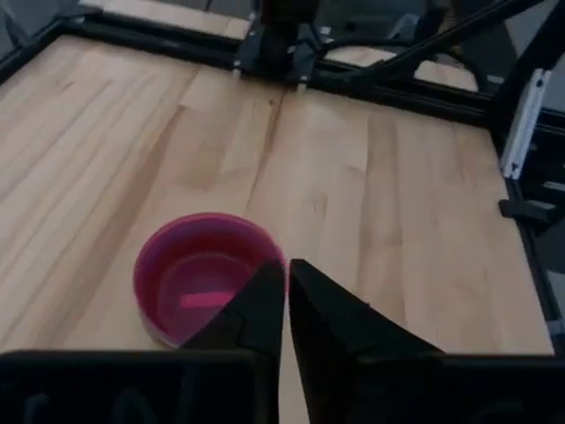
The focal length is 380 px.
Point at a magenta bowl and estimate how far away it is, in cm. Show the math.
Pixel: (201, 277)
Edge pixels: (141, 309), (253, 222)
Span in the image = sqrt((253 - 141)**2 + (309 - 222)**2) = 142 px
Actual span ~ 11.3 cm
Depth = focal length * actual span / span in the image = 380 * 11.3 / 142 = 30.2 cm
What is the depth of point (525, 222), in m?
0.50
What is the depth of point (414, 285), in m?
0.41
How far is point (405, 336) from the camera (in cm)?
6.4
